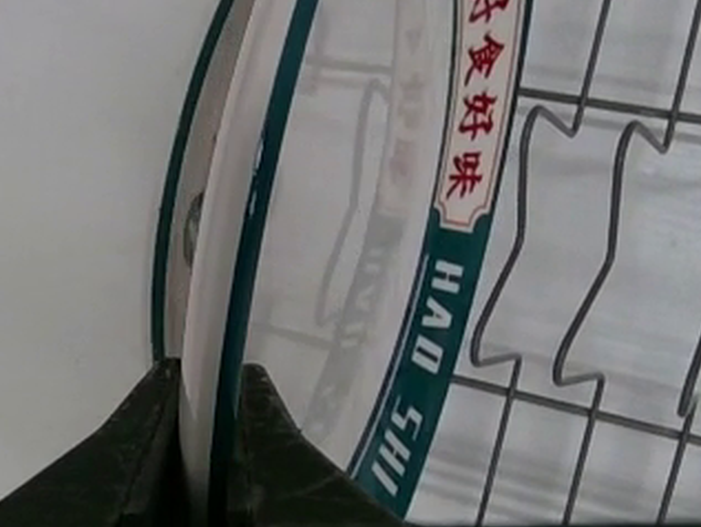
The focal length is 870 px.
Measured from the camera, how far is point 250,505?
0.271ft

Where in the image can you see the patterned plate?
(412, 184)

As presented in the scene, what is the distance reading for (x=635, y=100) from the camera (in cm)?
34.2

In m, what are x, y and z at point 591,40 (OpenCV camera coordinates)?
(0.090, -0.084, 0.344)

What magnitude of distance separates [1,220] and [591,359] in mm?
268

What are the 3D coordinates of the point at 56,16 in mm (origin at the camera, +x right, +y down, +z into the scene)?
(-136, -114, 388)

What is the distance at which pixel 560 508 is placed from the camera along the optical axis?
1.135 ft

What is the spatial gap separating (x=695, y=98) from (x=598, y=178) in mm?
44

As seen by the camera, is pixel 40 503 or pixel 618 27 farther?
pixel 618 27

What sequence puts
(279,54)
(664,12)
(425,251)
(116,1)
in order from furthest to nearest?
(116,1) → (664,12) → (425,251) → (279,54)

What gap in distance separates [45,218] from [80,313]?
1.88 inches

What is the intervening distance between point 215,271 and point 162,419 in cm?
2.0

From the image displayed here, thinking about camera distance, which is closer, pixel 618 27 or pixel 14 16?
pixel 618 27

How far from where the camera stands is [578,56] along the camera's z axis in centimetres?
34.5

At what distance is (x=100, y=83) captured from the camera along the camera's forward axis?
15.12 inches

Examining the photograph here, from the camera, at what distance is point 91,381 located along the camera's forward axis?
0.385 meters

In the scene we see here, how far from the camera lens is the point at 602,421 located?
0.343 meters

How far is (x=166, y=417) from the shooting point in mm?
110
